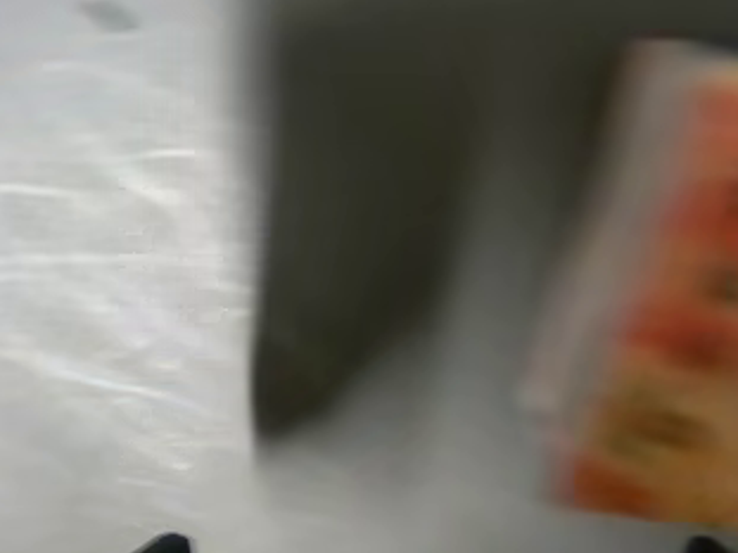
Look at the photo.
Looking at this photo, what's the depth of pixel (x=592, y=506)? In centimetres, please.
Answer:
8.5 cm from the camera.
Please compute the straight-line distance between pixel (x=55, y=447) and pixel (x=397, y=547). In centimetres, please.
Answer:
Estimated: 5.2 cm.
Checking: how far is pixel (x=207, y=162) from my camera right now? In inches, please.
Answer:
About 3.7 in from the camera.
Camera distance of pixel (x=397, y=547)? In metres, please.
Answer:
Approximately 0.117 m.
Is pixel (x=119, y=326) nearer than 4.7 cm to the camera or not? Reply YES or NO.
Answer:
NO.
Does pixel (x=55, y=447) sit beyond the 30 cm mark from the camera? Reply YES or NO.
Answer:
NO.
